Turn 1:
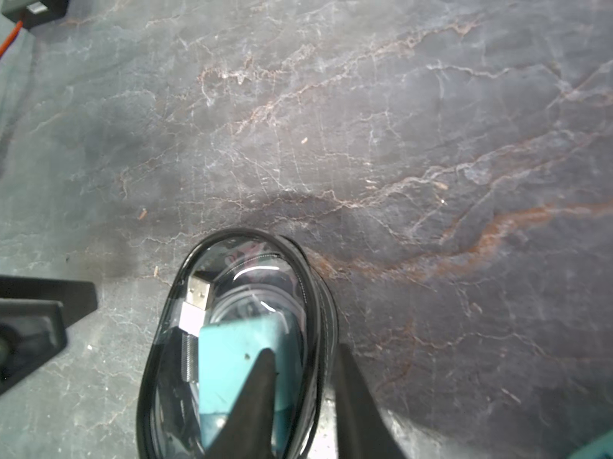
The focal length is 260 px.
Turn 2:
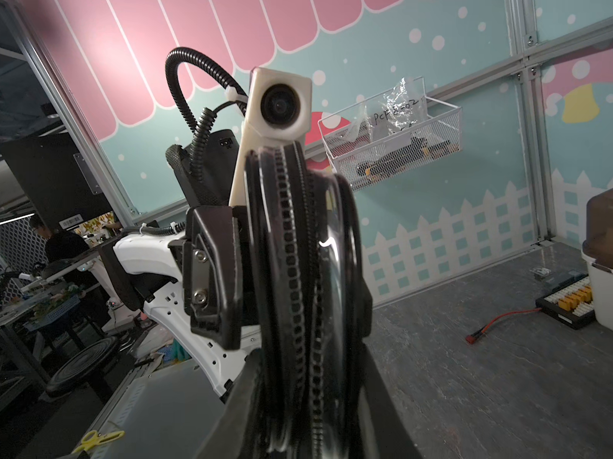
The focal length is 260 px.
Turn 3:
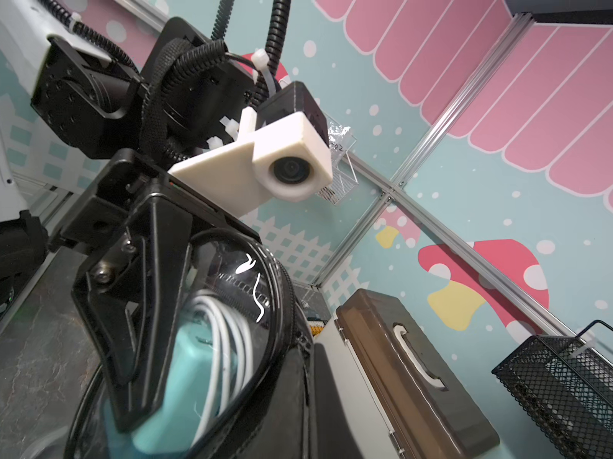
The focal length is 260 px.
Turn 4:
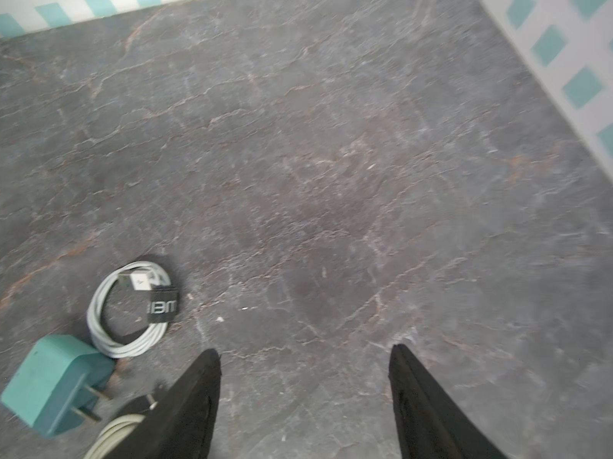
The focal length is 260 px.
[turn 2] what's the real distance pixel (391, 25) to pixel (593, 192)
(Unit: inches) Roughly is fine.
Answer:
22 inches
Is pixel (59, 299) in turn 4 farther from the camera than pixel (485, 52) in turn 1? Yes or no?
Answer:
yes
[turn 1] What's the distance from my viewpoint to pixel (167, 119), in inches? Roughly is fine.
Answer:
7 inches
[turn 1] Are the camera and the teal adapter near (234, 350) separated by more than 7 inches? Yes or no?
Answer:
no
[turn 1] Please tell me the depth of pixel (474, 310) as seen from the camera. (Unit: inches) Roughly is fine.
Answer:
4 inches
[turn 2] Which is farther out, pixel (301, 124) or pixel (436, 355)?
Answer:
pixel (436, 355)
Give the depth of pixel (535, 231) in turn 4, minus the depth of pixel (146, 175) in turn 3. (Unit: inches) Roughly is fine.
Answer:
3 inches
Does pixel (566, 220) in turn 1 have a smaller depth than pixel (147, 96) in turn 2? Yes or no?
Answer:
yes
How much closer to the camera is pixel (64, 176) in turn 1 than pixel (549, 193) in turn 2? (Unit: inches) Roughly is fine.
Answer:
18 inches
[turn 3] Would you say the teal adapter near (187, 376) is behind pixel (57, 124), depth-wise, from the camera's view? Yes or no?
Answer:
no
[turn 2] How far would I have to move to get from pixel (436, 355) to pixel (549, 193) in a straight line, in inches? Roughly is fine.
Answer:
20 inches
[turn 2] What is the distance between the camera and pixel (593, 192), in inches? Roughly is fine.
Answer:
23 inches
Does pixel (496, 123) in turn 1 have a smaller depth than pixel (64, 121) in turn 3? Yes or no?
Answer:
yes
